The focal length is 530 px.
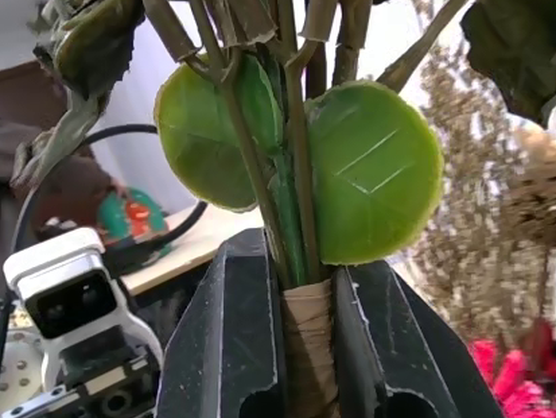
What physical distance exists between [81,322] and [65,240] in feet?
0.140

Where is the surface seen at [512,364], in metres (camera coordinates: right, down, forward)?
(0.091, 0.061, 0.211)

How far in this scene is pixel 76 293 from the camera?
0.832ft

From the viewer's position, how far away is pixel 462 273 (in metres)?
0.224

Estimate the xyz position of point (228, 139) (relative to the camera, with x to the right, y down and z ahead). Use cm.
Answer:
(-0.8, -1.1, 8.2)

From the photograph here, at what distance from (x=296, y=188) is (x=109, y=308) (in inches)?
8.55

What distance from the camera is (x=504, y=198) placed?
0.683 ft

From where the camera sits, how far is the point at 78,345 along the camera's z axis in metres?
0.267

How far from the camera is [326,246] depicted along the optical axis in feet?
0.268

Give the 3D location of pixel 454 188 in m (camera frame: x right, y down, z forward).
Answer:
(0.072, -0.009, 0.221)

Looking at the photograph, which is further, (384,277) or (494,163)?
(494,163)

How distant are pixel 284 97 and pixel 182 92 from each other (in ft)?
0.055

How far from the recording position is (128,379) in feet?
0.856

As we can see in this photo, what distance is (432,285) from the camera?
0.770 feet

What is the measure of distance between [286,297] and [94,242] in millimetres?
202

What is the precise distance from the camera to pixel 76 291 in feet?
0.832

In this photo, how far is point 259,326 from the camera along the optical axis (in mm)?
69

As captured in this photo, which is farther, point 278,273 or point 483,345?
point 483,345

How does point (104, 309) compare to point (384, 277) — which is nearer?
point (384, 277)

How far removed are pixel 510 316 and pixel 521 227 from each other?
3.7 cm

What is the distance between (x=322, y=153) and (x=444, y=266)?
167 millimetres
